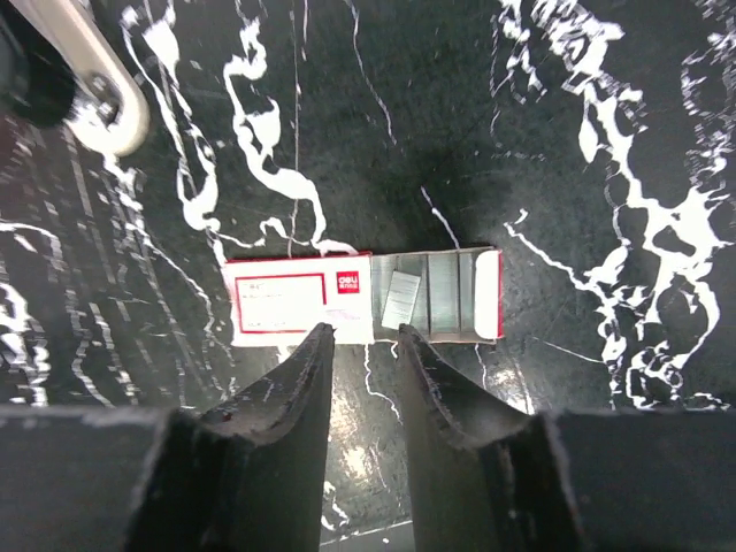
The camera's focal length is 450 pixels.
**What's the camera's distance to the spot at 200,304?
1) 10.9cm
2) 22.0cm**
2) 22.0cm

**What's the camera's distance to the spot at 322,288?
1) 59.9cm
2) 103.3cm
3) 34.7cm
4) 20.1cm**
4) 20.1cm

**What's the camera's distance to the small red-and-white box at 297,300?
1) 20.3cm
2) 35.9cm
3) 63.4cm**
1) 20.3cm

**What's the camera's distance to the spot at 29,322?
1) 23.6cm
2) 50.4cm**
1) 23.6cm

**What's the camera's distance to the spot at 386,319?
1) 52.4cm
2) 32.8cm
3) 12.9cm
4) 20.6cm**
4) 20.6cm

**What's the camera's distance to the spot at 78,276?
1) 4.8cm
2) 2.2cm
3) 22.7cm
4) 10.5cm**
3) 22.7cm

